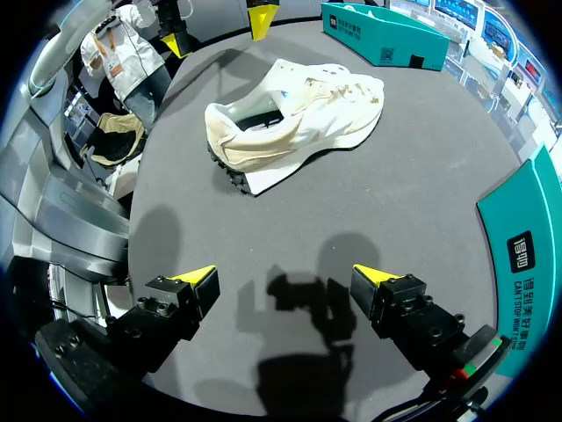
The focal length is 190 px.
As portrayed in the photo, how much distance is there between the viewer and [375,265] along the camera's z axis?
0.191 m

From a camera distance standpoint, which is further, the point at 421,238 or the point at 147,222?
the point at 147,222

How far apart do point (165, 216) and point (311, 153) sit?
251mm

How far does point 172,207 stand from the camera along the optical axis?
0.269m

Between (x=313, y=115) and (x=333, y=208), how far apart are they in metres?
0.115

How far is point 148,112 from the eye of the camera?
80.4 centimetres

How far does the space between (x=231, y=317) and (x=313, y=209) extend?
172 millimetres

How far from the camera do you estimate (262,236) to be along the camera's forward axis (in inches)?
8.94

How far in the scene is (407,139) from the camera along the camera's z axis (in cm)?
24.8

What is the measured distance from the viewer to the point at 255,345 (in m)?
0.173

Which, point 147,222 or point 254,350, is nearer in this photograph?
point 254,350

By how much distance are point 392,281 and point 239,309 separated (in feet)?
0.616

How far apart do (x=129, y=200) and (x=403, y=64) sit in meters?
1.115

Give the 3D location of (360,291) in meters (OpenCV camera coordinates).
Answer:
(0.042, 0.050, 0.090)

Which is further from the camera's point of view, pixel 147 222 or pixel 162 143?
pixel 162 143

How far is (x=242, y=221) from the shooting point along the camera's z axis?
0.783ft

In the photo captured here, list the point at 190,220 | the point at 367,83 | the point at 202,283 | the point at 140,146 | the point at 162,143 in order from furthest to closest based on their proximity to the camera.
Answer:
the point at 140,146
the point at 162,143
the point at 190,220
the point at 367,83
the point at 202,283

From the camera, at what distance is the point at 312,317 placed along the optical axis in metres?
0.180

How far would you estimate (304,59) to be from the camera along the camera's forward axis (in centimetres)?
39.1

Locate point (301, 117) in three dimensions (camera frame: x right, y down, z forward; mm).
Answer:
(18, -95, 193)

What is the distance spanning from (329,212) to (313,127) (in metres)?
0.105

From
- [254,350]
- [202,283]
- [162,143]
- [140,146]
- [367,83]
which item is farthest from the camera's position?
[140,146]

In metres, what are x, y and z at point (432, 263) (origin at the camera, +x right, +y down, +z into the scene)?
(0.189, 0.078, 0.174)
